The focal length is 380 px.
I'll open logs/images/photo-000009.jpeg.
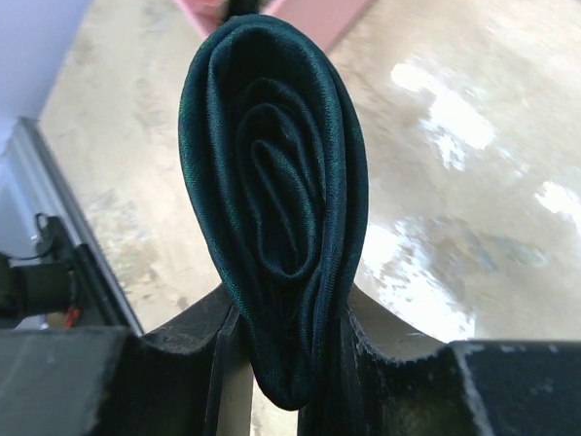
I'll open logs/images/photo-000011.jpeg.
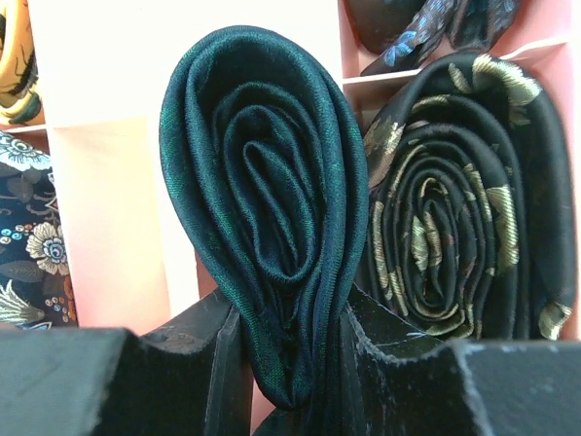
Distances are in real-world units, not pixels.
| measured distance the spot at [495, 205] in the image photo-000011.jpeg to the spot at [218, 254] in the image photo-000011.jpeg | 3 inches |
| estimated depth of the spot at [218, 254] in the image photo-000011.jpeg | 4 inches |
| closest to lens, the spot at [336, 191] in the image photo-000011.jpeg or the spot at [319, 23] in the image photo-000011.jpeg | the spot at [336, 191] in the image photo-000011.jpeg |
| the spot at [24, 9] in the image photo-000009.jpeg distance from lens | 19 inches |
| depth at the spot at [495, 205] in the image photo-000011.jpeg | 5 inches |
